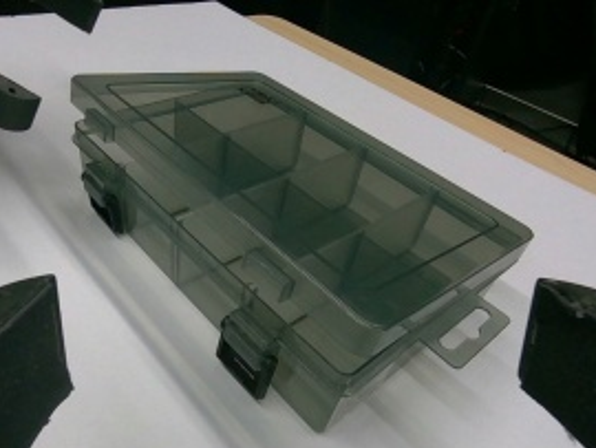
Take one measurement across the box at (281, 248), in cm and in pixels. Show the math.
Actual size ≈ 21.0 cm
Opposite edges: (77, 131), (470, 356)
Size in pixels = √((470 − 77)² + (356 − 131)²) = 453 px
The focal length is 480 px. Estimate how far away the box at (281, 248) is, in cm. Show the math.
Depth = focal length × actual size ÷ size in pixels = 480 × 21.0 ÷ 453 = 22.3 cm
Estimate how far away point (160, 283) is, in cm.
23.2
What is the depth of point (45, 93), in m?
0.36
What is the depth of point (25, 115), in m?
0.21
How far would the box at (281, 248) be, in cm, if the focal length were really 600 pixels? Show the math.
Depth = focal length × actual size ÷ size in pixels = 600 × 21.0 ÷ 453 = 27.8 cm
